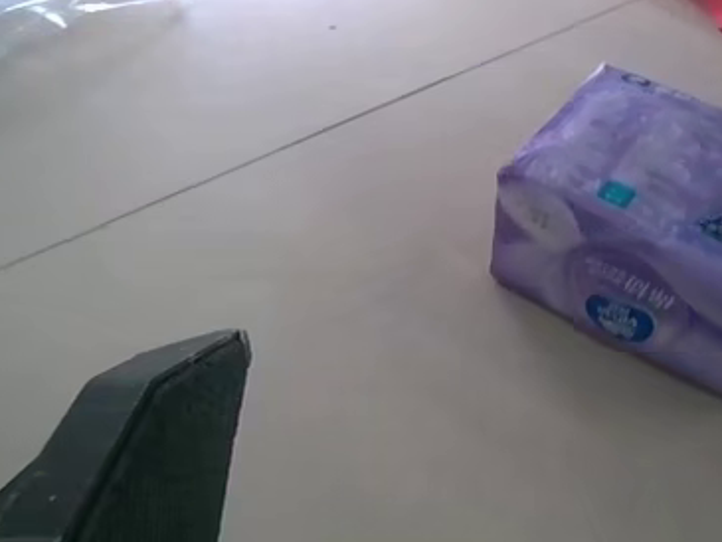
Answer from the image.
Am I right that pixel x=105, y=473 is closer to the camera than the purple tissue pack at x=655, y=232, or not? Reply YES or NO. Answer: YES
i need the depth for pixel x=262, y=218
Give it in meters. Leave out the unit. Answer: 0.342
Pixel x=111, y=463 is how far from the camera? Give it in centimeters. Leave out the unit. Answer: 6.6
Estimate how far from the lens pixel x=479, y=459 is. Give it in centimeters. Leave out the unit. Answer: 25.0
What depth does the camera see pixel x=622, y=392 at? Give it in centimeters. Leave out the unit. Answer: 27.4
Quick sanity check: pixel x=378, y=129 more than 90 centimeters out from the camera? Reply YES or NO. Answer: NO
